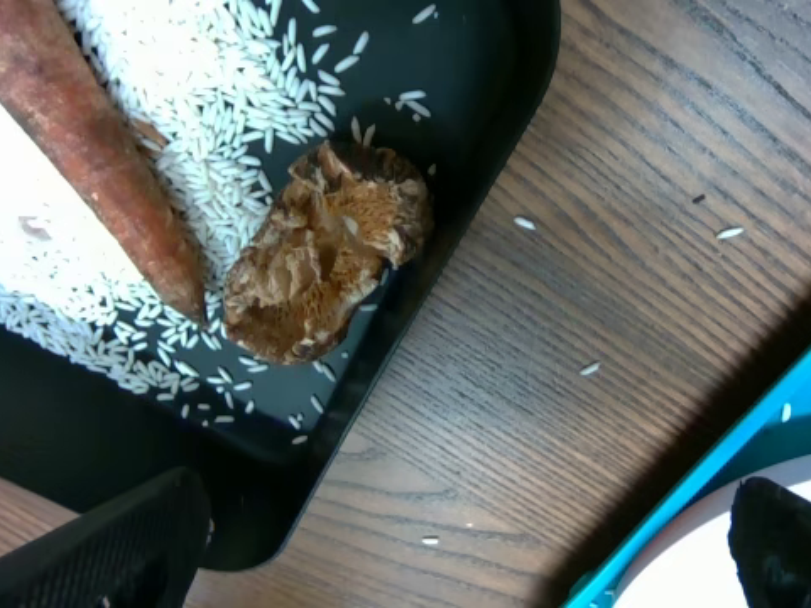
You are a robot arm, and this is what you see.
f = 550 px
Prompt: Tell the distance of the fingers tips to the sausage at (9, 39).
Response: Approximately 14.7 cm.

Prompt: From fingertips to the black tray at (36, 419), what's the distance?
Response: Approximately 15.8 cm.

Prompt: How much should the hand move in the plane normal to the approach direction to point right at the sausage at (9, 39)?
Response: 10.7 cm left, 7.2 cm up.

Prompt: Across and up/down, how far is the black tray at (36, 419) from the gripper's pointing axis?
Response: 13.8 cm left, 3.6 cm down.

